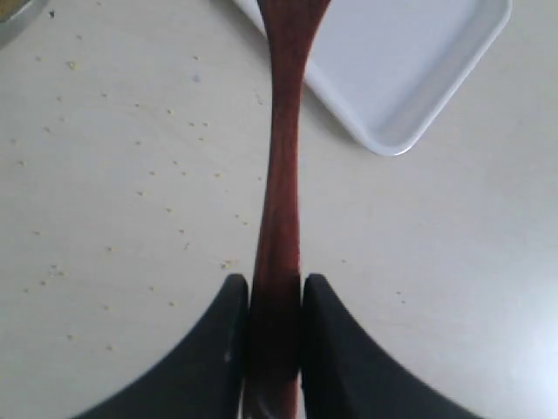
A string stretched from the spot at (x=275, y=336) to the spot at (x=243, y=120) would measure 6.7 inches.
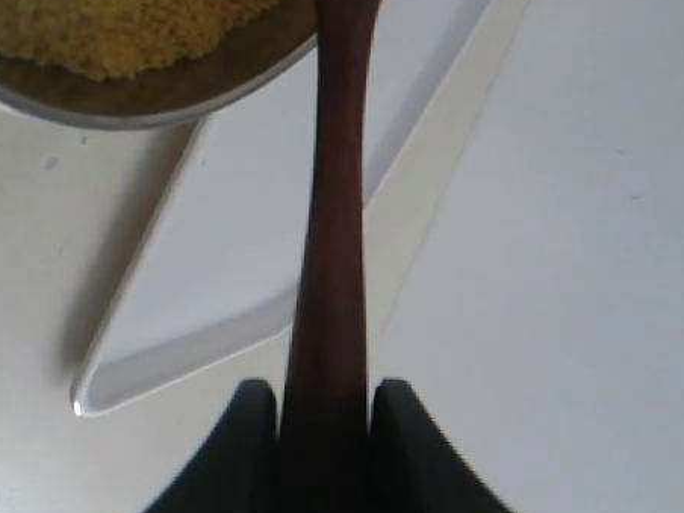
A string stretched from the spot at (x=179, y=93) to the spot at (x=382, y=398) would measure 2.9 inches.
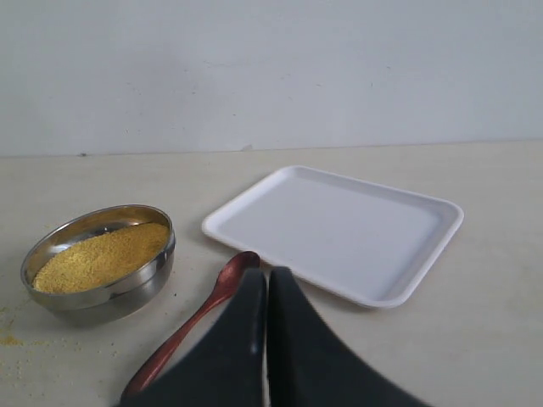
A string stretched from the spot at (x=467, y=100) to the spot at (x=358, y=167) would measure 7.1 inches.
